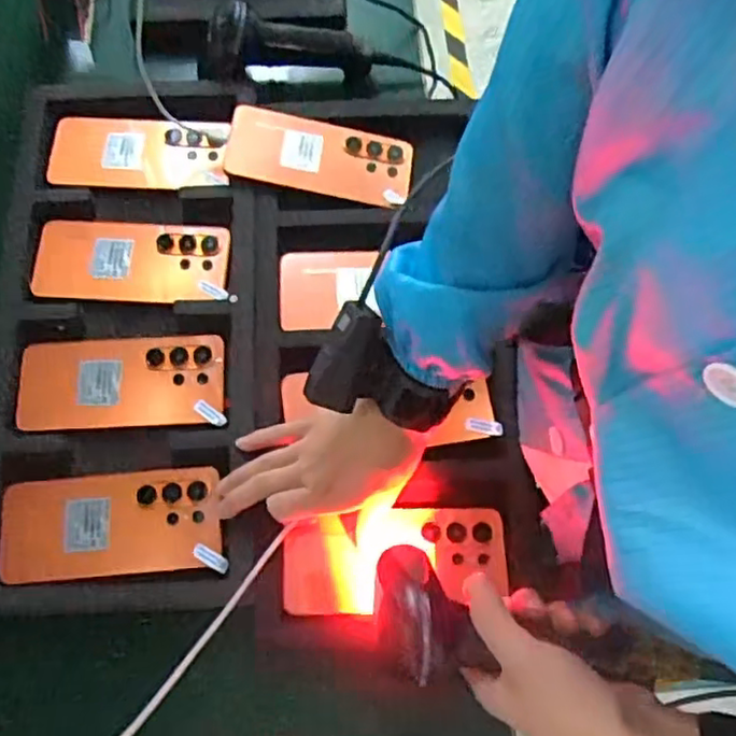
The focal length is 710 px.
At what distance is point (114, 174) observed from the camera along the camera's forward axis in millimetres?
647

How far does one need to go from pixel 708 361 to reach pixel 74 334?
1.642ft

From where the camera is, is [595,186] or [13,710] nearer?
[595,186]

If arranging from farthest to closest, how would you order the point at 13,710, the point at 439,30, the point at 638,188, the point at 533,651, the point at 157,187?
the point at 439,30, the point at 157,187, the point at 13,710, the point at 533,651, the point at 638,188

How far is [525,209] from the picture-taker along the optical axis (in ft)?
1.21

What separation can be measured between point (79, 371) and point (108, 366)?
0.03 metres

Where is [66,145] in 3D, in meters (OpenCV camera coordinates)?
(-0.282, -0.207, 0.647)

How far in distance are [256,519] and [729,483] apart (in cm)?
35.8

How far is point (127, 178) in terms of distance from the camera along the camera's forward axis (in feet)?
2.12

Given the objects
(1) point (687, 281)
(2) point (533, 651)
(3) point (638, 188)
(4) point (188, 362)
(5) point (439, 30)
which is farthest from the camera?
(5) point (439, 30)

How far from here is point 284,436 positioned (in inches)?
21.22

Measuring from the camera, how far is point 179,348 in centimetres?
59.2

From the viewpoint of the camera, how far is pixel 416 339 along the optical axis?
16.26 inches

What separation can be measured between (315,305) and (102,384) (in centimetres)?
19.2

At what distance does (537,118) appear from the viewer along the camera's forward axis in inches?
13.64

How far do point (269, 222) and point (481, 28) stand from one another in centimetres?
122.8

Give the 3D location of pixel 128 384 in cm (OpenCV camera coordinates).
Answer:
(-20.1, 1.4, 58.4)

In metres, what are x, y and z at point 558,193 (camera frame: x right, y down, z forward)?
(0.095, -0.088, 0.359)

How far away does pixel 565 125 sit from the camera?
0.34 metres

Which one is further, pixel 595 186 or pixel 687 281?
pixel 595 186

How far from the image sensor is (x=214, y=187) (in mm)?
637

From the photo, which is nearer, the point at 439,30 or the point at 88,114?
the point at 88,114

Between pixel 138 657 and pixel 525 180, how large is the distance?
41.2cm
